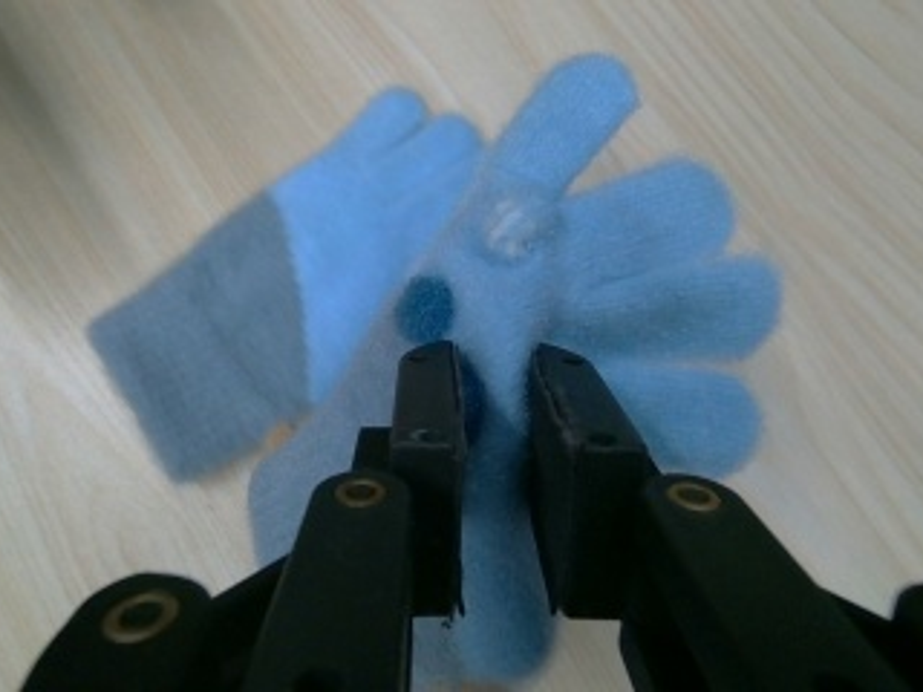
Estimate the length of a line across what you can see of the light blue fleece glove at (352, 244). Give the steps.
Actual size ≈ 12.9 cm
Edges: (137, 417), (480, 143)
Apparent size = √((480 − 137)² + (417 − 143)²) = 439 px
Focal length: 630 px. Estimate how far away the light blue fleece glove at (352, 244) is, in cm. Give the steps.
Distance = focal length × actual size ÷ apparent size = 630 × 12.9 ÷ 439 = 18.5 cm
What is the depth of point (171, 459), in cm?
16.8
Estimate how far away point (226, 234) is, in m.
0.18
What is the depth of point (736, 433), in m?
0.10
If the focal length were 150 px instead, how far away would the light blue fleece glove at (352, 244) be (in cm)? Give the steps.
Distance = focal length × actual size ÷ apparent size = 150 × 12.9 ÷ 439 = 4.4 cm
